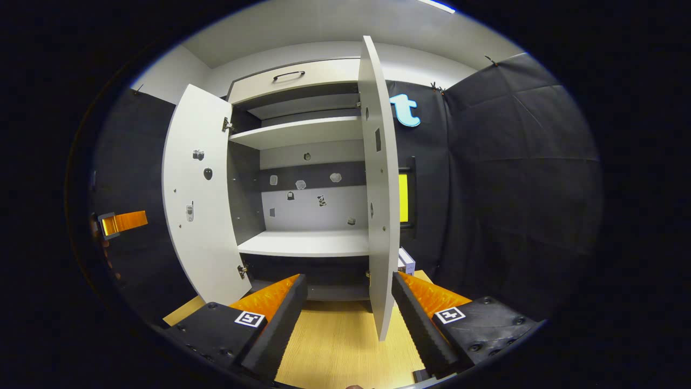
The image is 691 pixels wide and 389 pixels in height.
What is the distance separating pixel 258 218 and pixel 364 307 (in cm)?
61.7

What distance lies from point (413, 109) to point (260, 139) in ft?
2.56

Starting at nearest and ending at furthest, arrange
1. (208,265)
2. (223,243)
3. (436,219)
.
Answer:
(208,265) < (223,243) < (436,219)

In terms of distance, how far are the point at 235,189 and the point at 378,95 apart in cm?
59.4

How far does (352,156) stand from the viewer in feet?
2.35

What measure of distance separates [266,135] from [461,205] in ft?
3.29

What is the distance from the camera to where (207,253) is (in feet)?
1.17

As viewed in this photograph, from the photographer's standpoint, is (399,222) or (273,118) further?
(273,118)

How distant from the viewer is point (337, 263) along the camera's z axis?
0.74m

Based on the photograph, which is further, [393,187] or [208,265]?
[208,265]

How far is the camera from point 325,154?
71.8 cm

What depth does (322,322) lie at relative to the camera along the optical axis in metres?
0.46

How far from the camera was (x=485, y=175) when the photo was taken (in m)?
0.63

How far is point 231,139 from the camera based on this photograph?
1.661 feet

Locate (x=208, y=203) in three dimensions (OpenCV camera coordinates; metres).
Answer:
(-0.422, 0.018, 0.403)

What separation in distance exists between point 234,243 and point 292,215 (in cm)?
30.9

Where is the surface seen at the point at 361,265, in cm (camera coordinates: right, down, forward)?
(6.7, 33.6, 71.4)

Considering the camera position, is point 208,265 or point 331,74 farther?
point 331,74

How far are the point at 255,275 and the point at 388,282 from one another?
0.60m

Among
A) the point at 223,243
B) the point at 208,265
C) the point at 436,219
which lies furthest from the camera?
the point at 436,219

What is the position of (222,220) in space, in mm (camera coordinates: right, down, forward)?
(-408, 82, 457)

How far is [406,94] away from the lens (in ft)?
2.49

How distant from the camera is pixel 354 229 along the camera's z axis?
717mm
